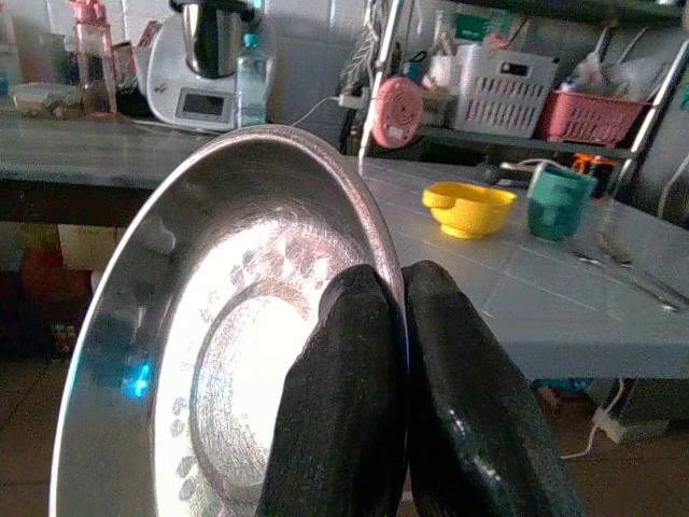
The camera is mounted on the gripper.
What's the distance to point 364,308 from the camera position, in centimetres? About 7.4 centimetres.
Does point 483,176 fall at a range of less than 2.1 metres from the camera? Yes.
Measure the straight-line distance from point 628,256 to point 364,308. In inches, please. About 25.0 inches.
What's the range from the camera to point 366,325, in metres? About 0.070 metres.
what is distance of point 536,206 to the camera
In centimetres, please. About 62.0 centimetres.
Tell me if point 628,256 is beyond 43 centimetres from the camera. Yes.
